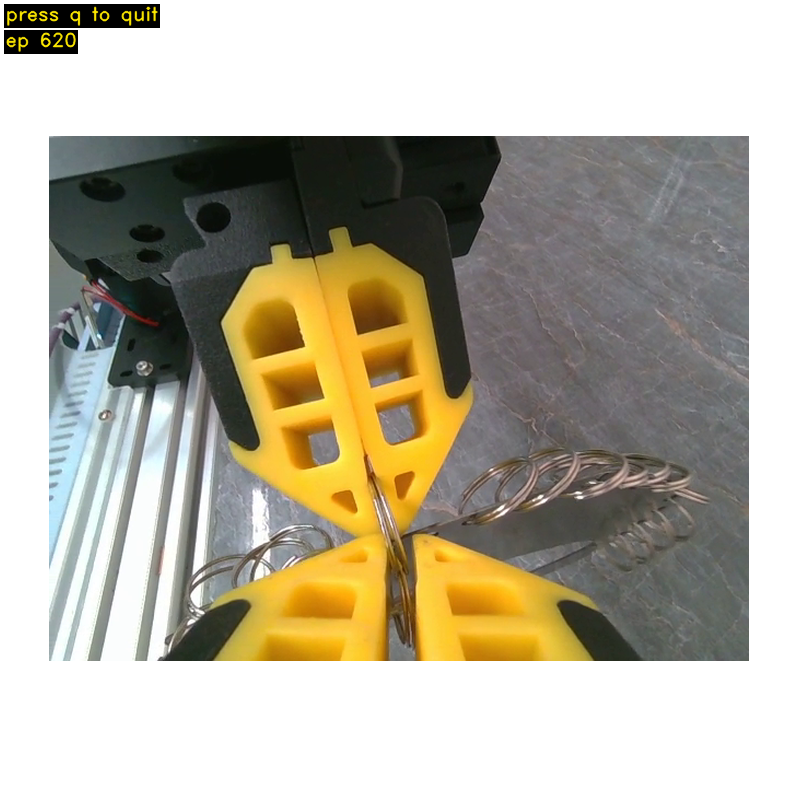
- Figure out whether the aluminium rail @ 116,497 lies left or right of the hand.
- Left, I think.
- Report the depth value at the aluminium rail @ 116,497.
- It's about 31.9cm away.
